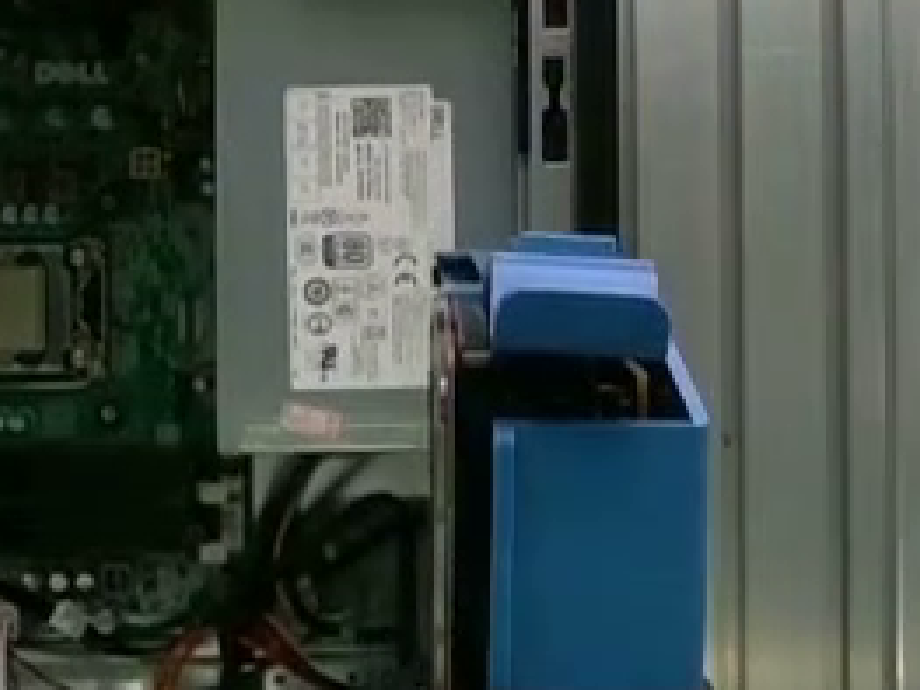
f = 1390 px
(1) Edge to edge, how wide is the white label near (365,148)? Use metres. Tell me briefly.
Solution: To fit around the white label near (365,148), the fingers should spread 0.04 metres.
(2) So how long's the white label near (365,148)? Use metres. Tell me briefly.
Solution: The overall length of the white label near (365,148) works out to 0.08 metres.
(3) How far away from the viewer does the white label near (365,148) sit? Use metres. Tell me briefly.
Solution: The white label near (365,148) lies at roughly 0.36 metres from the camera.
